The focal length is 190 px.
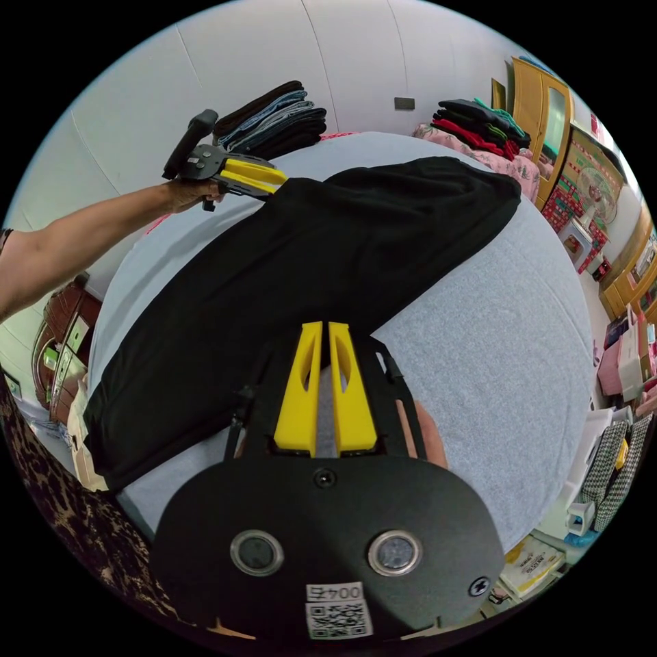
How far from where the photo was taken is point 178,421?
0.176 m

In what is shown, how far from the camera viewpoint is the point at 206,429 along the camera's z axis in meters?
0.172
